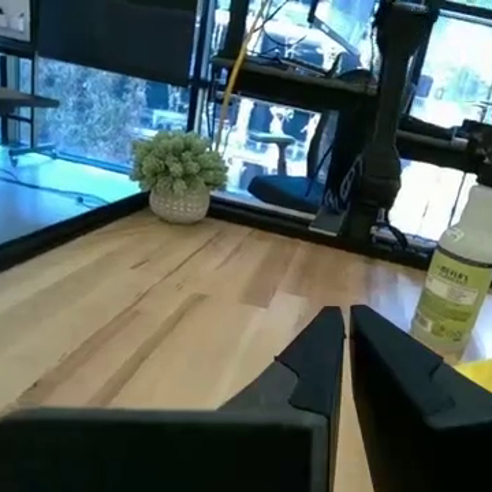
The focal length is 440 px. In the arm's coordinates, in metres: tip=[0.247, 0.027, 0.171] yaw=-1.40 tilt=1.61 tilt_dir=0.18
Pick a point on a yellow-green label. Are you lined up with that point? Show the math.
Yellow-green label: pixel (458, 275)
Going straight down, the gripper lands: below the picture
Gap right in the picture ≈ 0.167 m
Gap up in the picture ≈ 0.335 m
Picture right, in the arm's axes = (cos(yaw), sin(yaw)) = (cos(-1.40), sin(-1.40)) = (0.170, -0.985)
Picture up, in the arm's axes = (-sin(yaw), cos(yaw)) = (0.985, 0.170)
Move = gap right × picture right + gap up × picture up = 0.167 × (0.170, -0.985) + 0.335 × (0.985, 0.170) = (0.358, -0.108) m
New position = tip + move = (0.247, 0.027) + (0.358, -0.108) = (0.605, -0.081) m
Length of the move = √(0.358² + (-0.108)²) = 0.374 m
Lined up (within 0.02 m)? 0.374 ≥ 0.02, so no
